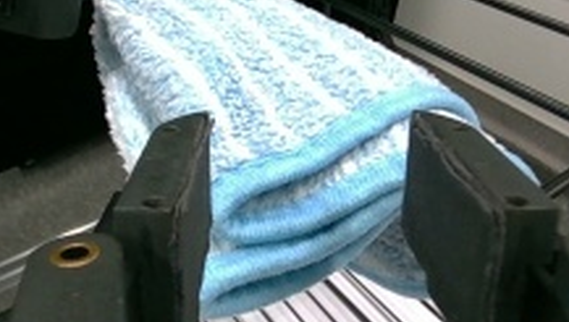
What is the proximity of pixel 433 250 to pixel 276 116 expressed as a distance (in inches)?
2.58

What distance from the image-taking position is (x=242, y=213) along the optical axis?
0.128m

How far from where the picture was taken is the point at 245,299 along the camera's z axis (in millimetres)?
135

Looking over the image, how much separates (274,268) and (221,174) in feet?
0.079

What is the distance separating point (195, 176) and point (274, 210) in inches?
1.92

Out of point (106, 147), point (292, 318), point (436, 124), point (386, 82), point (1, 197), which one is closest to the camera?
point (436, 124)

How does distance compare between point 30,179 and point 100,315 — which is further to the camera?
point 30,179

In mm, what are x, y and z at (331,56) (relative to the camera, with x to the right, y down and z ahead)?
(14, -31, 167)

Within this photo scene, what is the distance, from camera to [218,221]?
0.118 m

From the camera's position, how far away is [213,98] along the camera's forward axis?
153 millimetres

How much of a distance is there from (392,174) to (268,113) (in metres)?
0.038

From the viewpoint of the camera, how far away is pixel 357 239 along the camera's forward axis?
128 millimetres

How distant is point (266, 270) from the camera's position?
0.126 metres

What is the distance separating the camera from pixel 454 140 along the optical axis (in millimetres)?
89

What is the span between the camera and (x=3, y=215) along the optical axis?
1.398 metres

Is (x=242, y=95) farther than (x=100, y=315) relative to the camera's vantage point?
Yes

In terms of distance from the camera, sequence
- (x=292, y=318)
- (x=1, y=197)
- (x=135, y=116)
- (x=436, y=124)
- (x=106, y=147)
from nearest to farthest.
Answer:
(x=436, y=124) → (x=135, y=116) → (x=292, y=318) → (x=1, y=197) → (x=106, y=147)

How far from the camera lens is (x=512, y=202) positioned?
0.073 meters

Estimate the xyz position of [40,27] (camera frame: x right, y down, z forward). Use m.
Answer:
(-0.080, -0.044, 0.180)

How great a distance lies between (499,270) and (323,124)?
2.88 inches

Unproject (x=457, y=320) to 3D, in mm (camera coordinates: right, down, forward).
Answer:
(24, 23, 84)

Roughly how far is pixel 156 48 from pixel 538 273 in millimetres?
133

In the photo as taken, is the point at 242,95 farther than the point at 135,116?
No
